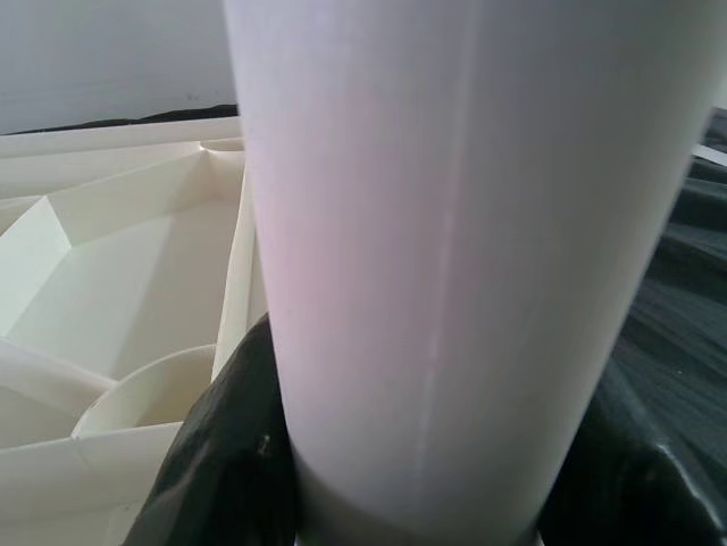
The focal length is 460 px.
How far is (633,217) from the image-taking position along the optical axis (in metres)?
0.047

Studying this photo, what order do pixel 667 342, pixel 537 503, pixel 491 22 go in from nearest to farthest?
pixel 491 22
pixel 537 503
pixel 667 342

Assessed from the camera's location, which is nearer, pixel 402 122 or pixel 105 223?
pixel 402 122

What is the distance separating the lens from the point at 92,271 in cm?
21.1

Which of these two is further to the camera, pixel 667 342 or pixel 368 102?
pixel 667 342

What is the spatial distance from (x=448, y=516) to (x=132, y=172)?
24.1 cm

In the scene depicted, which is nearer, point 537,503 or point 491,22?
point 491,22

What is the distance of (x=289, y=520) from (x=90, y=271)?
0.192 metres

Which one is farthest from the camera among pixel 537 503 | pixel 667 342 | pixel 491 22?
pixel 667 342

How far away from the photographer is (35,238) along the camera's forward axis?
0.215 m

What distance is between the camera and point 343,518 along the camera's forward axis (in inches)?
2.33

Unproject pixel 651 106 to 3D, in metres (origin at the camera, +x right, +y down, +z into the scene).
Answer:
(0.025, -0.014, 0.040)

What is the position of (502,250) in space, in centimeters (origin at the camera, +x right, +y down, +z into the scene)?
(1.4, -0.2, 4.7)

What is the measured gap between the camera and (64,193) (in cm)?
23.5

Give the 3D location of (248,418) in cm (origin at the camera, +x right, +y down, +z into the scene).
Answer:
(-1.4, 1.9, 5.7)

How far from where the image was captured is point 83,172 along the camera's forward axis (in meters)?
0.249

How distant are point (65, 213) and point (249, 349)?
21.4cm

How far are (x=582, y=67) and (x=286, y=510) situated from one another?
0.061 metres

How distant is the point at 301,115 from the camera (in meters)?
0.045

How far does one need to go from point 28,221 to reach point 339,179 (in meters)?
0.234

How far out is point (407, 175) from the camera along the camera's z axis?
4.4 cm

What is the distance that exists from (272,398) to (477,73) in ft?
0.148

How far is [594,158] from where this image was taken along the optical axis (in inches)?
1.66
